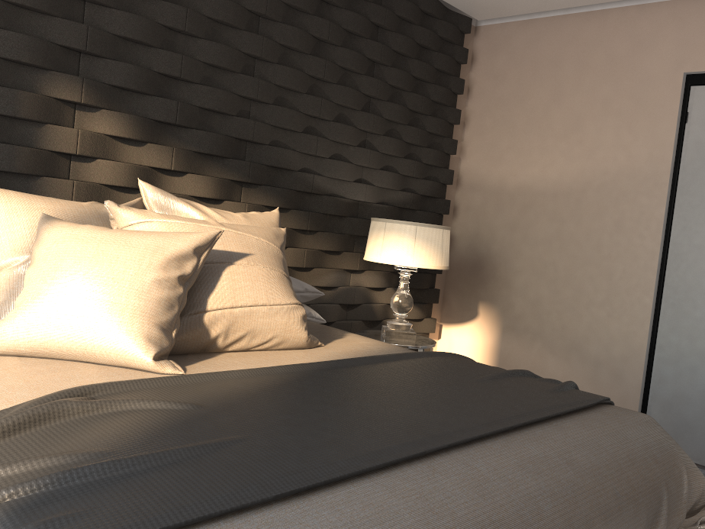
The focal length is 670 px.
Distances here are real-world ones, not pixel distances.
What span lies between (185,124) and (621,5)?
256 cm

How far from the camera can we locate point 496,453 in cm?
146

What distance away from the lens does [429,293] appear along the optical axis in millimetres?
4411

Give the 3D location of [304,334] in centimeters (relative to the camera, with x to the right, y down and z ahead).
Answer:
(-15, 23, 222)

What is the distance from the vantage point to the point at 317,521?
108 centimetres

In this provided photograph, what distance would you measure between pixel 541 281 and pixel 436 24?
173 centimetres

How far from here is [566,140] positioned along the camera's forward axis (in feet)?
13.1

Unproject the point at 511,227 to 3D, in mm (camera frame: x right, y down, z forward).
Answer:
(1027, -242, 4254)

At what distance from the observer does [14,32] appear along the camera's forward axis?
2.55m

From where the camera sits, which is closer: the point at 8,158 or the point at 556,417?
the point at 556,417

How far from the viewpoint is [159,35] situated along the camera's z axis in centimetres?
294

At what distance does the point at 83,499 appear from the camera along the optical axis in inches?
41.4

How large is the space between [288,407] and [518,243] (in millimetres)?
2983

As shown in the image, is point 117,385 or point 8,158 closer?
point 117,385

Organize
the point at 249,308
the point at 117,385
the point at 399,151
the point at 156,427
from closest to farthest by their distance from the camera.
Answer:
1. the point at 156,427
2. the point at 117,385
3. the point at 249,308
4. the point at 399,151

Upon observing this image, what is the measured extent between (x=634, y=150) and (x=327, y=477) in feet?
10.3

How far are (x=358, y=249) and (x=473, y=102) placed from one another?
4.64ft

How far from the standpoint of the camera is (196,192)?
313 centimetres

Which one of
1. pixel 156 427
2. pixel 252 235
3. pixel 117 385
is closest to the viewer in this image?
pixel 156 427

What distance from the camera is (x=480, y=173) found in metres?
4.45

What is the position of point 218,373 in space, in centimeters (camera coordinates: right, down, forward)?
(-33, 27, 171)

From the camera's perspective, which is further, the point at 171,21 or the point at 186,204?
the point at 171,21

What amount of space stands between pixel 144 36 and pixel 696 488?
264 cm
